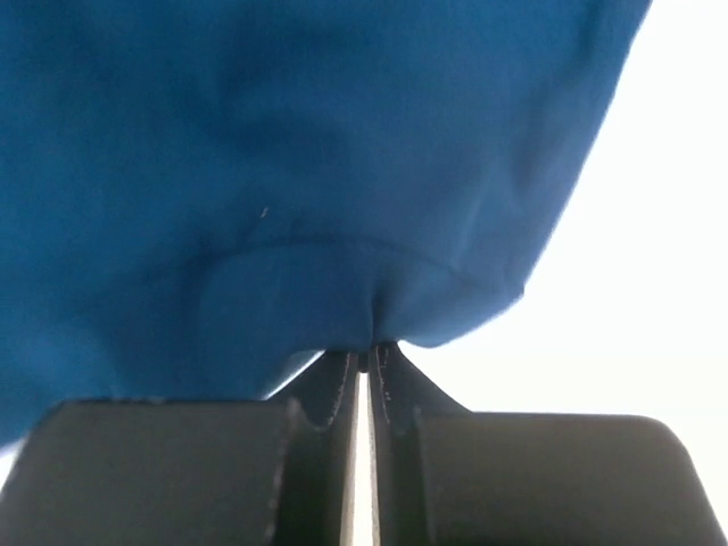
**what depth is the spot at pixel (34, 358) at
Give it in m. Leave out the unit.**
0.152

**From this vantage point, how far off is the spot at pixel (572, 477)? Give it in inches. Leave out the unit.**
1.2

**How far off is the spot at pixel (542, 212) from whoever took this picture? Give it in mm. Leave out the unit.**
175

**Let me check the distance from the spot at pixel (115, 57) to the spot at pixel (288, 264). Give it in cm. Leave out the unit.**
8.5

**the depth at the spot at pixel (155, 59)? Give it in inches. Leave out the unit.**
5.5

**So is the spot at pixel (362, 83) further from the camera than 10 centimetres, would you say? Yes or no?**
yes

